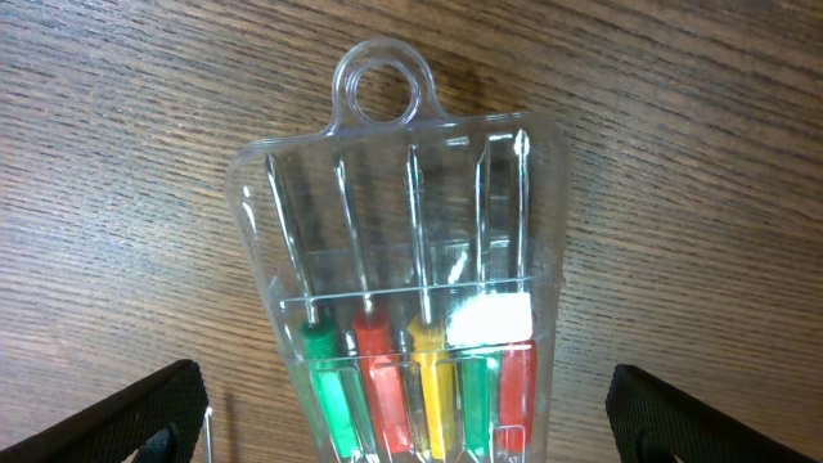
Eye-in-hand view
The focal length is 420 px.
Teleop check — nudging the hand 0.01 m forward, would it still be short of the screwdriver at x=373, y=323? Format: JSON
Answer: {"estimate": true}
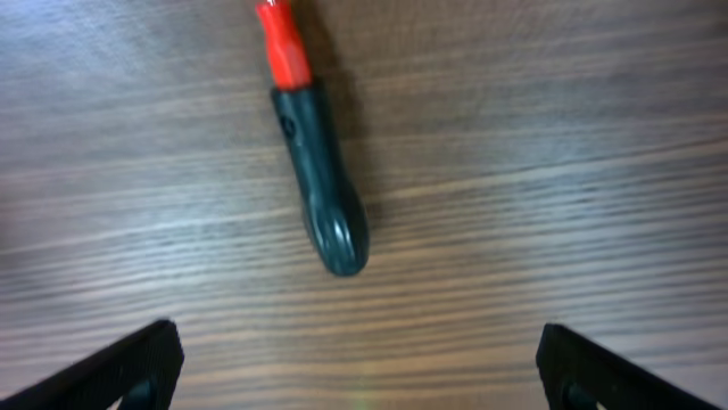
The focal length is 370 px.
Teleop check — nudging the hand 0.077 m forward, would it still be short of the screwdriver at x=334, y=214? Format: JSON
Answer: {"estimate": false}
